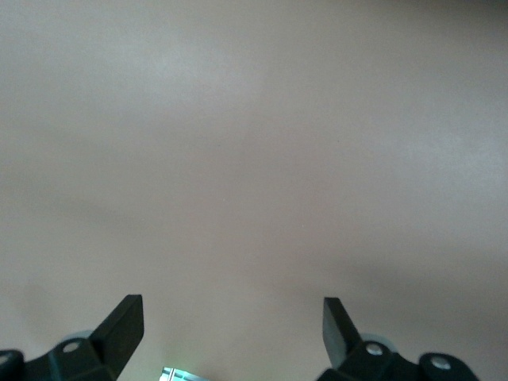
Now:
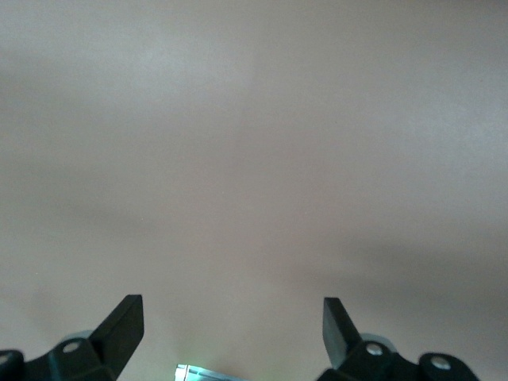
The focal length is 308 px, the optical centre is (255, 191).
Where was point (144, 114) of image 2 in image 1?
[154, 118]
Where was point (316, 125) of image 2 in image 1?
[319, 143]
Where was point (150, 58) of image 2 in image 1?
[165, 65]
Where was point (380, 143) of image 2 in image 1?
[379, 164]
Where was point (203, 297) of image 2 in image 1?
[195, 301]
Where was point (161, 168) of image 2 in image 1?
[166, 171]
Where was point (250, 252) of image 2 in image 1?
[245, 259]
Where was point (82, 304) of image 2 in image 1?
[74, 299]
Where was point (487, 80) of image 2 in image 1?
[482, 114]
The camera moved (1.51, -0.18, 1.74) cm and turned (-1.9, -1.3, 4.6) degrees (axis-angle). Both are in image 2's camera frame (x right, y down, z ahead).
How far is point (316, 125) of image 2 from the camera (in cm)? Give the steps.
Match in image 1: (319, 143)
Lens distortion: small
With the camera's turn undone = (319, 143) rotated by (1.9, 1.3, -4.6) degrees = (322, 127)
Disparity in x = 322 - 316 = 6 px, too small to triangulate
Depth: about 54.2 cm
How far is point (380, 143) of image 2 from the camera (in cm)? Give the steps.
Match in image 1: (379, 164)
Lens distortion: small
With the camera's turn undone = (379, 164) rotated by (1.9, 1.3, -4.6) degrees = (385, 143)
Disparity in x = 385 - 380 = 5 px, too small to triangulate
Depth: about 53.8 cm
